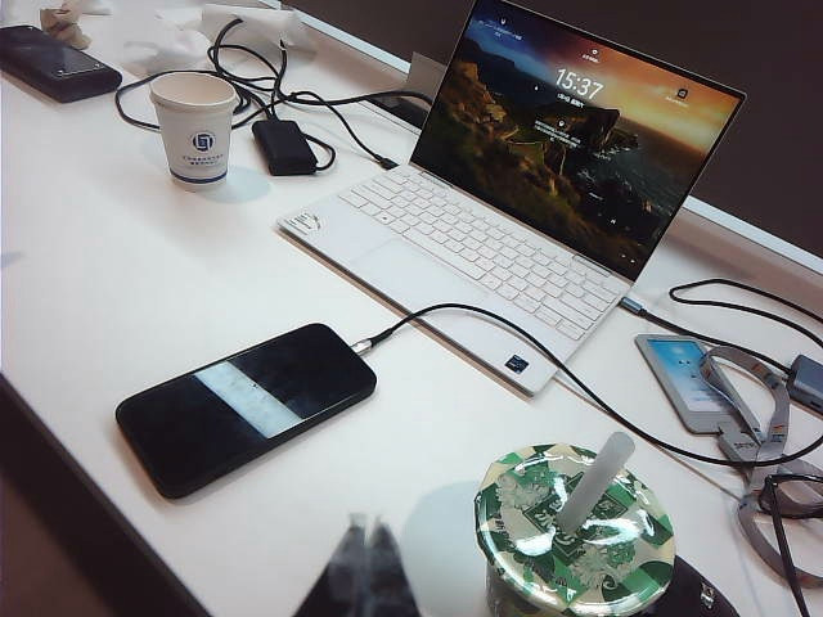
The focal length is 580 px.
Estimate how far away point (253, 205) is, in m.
0.59
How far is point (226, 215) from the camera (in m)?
0.57
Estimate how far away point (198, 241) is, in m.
0.53
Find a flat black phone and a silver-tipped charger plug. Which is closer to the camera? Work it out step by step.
Flat black phone: at (247, 405), depth ~ 39.5 cm
Silver-tipped charger plug: at (363, 342), depth ~ 46.5 cm
Comparison: 39.5 < 46.5
Closer: flat black phone
